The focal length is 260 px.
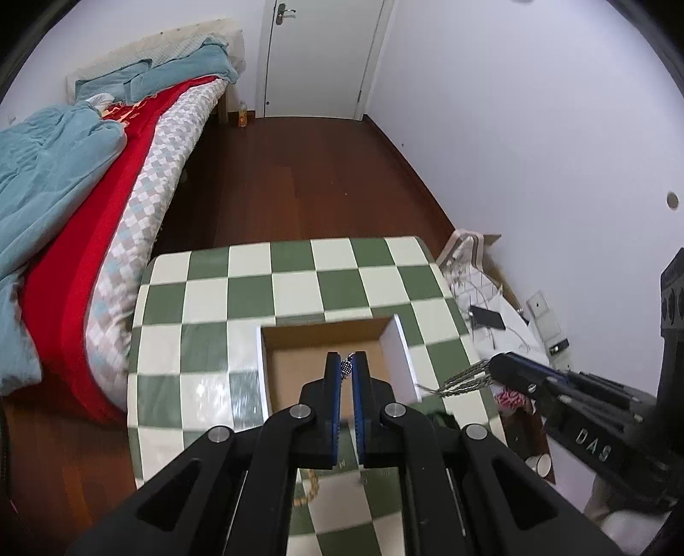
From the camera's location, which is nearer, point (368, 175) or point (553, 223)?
point (553, 223)

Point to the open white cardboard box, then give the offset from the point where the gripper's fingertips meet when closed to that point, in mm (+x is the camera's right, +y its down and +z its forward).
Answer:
(402,338), offset (75, 27, 195)

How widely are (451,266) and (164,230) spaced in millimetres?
1209

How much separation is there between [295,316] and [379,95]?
6.877 ft

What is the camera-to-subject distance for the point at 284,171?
1349 millimetres

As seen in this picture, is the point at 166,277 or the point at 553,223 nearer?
the point at 166,277

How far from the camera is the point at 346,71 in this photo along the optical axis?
1.572 metres

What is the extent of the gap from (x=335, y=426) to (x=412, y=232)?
127.0 centimetres

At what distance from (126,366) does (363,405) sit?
0.430 metres

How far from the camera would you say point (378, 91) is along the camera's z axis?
1671mm

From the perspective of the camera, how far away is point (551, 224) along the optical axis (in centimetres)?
67.6

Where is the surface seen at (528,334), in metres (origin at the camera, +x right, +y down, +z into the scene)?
(0.633, 0.153, 0.733)

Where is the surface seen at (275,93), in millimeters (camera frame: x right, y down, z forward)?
(-550, -1582, 1616)

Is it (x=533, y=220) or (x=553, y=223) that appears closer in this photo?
(x=553, y=223)

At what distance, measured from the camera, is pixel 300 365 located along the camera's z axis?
13.82 inches

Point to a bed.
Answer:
[86,205]

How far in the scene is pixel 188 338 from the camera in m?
0.337

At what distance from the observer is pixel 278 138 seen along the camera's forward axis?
1.585 metres

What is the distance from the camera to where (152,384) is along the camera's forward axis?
28.5 cm

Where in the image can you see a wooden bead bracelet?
[314, 483]

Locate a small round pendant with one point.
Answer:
[346,367]
